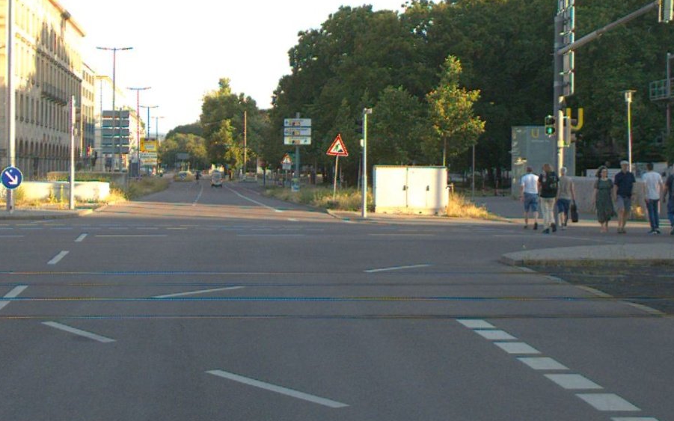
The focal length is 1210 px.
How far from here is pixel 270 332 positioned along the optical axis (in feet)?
34.1

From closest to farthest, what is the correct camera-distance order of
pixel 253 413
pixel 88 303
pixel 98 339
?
pixel 253 413
pixel 98 339
pixel 88 303

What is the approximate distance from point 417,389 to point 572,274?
8.93 m

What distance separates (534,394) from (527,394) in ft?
0.19

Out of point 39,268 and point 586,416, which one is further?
point 39,268

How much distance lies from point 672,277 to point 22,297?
8.80 meters

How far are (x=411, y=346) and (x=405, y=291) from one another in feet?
13.6

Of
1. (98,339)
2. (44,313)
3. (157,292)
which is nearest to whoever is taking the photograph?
(98,339)

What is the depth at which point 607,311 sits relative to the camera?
477 inches

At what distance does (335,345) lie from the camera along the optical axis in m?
9.70

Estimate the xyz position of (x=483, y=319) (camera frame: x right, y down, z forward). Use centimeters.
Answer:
(137, 97, 1156)

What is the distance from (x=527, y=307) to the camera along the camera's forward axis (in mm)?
12391

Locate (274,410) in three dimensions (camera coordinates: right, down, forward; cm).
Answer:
(-38, 112, 719)

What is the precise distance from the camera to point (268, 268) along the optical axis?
17047 mm

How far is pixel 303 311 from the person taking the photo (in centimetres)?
1197

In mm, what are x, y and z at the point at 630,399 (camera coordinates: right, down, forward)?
(1798, 1104, 7690)

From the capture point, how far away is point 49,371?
8358mm

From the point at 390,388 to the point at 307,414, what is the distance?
98 cm

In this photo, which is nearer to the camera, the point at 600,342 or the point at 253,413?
the point at 253,413

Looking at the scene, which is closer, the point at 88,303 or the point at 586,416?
the point at 586,416

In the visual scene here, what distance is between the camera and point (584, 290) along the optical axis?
46.4 feet

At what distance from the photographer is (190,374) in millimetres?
8407

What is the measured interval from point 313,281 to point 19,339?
570cm
